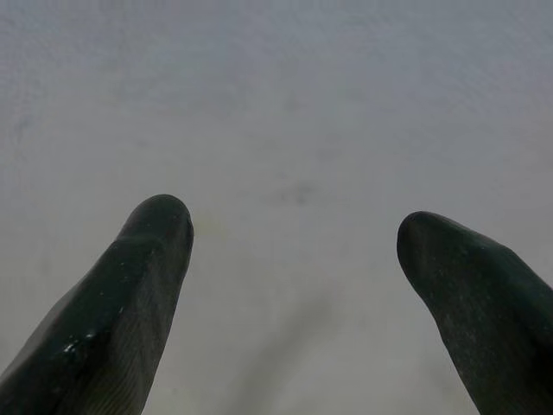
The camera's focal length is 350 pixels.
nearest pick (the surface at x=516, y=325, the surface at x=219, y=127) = surface at x=516, y=325
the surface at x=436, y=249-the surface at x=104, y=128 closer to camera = surface at x=436, y=249
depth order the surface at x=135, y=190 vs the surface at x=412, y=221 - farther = surface at x=135, y=190
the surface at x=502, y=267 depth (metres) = 0.068
